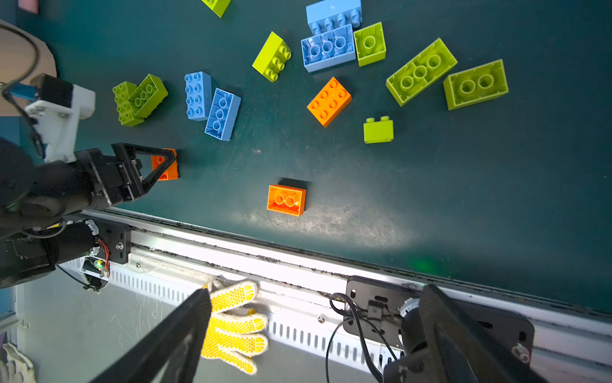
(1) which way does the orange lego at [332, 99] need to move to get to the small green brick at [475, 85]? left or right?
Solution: right
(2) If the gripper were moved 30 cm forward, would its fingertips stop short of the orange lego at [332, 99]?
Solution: no
